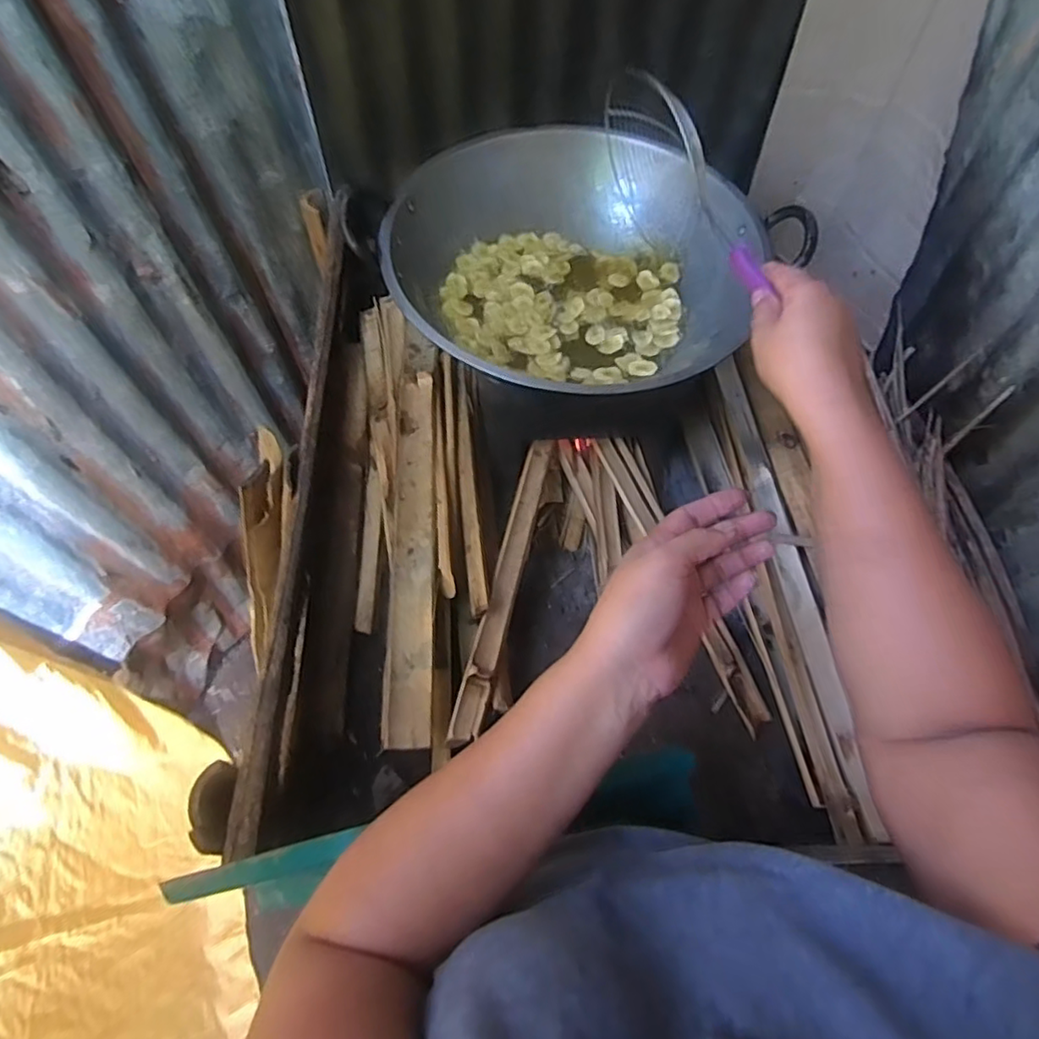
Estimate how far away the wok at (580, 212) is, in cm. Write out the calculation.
Endpoints: (378, 257), (770, 257)
Actual size ≈ 43.3 cm
Size in the image = 770 − 378 = 392 px
Focal length ≈ 610 px
Distance = focal length × actual size ÷ size in the image = 610 × 43.3 ÷ 392 = 67.4 cm
